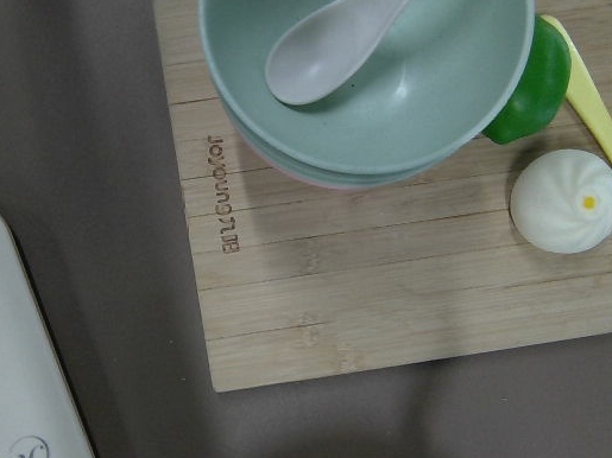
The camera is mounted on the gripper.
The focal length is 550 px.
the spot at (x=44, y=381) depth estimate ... 339 millimeters.
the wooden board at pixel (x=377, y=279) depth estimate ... 334 millimeters.
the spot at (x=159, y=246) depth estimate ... 341 millimeters.
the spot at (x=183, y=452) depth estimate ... 349 millimeters.
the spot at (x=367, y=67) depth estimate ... 269 millimeters.
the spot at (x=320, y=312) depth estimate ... 332 millimeters.
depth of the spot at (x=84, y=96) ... 334 millimeters.
